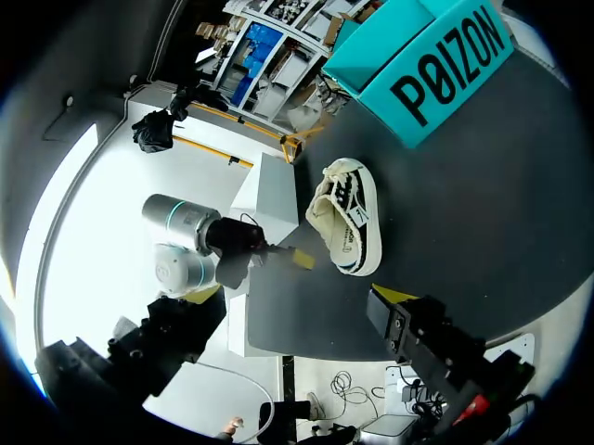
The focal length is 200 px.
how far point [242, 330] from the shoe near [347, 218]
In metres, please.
Roughly 1.145m in a straight line.

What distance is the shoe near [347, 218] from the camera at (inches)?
Maybe 12.0in.

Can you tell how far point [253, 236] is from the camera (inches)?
12.3in or so.

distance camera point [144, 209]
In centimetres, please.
I'd estimate 32.7cm.

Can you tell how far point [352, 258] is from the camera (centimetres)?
31.4cm or so.

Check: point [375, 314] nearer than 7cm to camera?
No.

